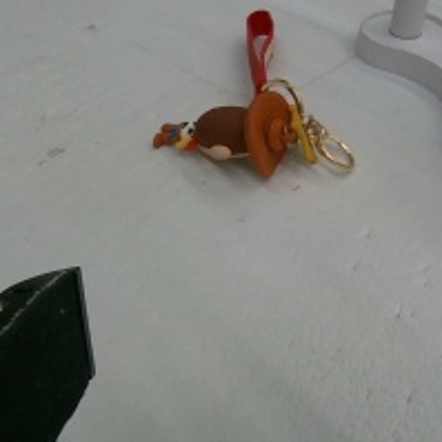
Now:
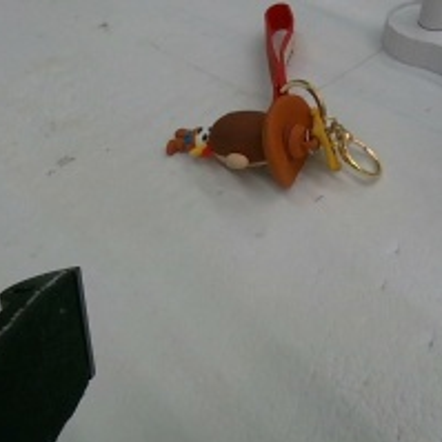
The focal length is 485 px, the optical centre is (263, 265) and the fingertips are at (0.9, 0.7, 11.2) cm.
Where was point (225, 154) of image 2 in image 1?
[209, 146]
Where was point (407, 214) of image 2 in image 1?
[378, 202]
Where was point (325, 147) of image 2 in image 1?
[302, 141]
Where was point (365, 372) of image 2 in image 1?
[338, 340]
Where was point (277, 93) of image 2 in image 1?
[258, 91]
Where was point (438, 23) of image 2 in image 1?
[408, 32]
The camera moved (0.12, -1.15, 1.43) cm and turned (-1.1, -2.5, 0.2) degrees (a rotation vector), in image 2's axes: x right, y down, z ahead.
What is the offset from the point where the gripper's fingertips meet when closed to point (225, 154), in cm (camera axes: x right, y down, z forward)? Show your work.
In image 1: (209, 146)
Lens distortion: small
Corrected for the turn = (209, 146) rotated by (1.1, 2.5, -0.2) degrees = (230, 137)
Shift in y = 137 - 154 = -17 px
Pixels from centre = 137 - 265 = -128 px
Depth = (focal length * move down - pixels from centre * move ahead) / shift = (485 * (-1.15) - (-128) * 1.43) / (-17) = (-557.75 - (-183.04)) / (-17) = -374.71 / (-17) = 22.0 cm
Right of the camera = (x - centre x) * depth / focal length = (225 - 263) * 22.0 / 485 = -1.7 cm
Down from the camera = (y - centre y) * depth / focal length = (154 - 265) * 22.0 / 485 = -5.0 cm
From the fingertips = (right, down, depth) - fingertips = (-1.7, -5.0, 22.0) - (0.9, 0.7, 11.2) = (-2.6, -5.7, 10.8) cm
Between the fingers? no
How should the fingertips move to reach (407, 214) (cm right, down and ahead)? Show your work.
In image 1: (378, 202)
Lens distortion: small
Corrected for the turn = (378, 202) rotated by (1.1, 2.5, -0.2) degrees = (401, 191)
Shift in y = 191 - 214 = -23 px
Pixels from centre = 191 - 265 = -74 px
Depth = (focal length * move down - pixels from centre * move ahead) / shift = (485 * (-1.15) - (-74) * 1.43) / (-23) = (-557.75 - (-105.82)) / (-23) = -451.93 / (-23) = 19.6 cm
Right of the camera = (x - centre x) * depth / focal length = (407 - 263) * 19.6 / 485 = 5.8 cm
Down from the camera = (y - centre y) * depth / focal length = (214 - 265) * 19.6 / 485 = -2.1 cm
From the fingertips = (right, down, depth) - fingertips = (5.8, -2.1, 19.6) - (0.9, 0.7, 11.2) = (4.9, -2.8, 8.4) cm
Between the fingers? no
